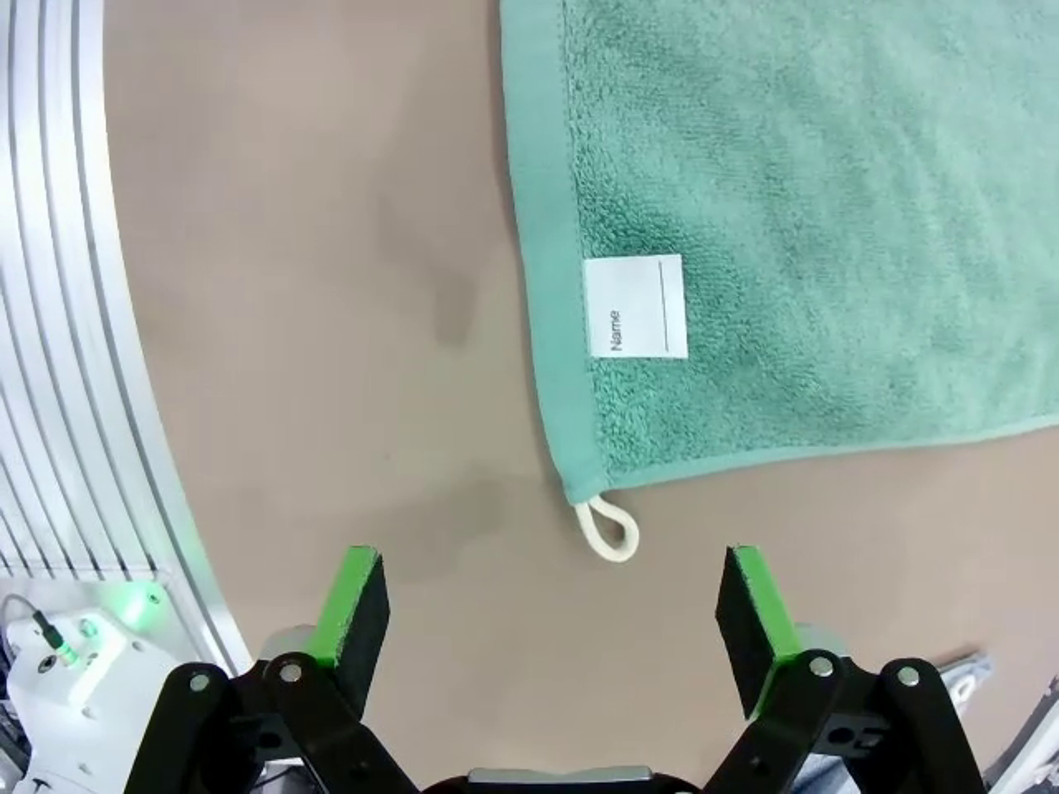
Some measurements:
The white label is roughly three centimetres across.
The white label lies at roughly nineteen centimetres from the camera.
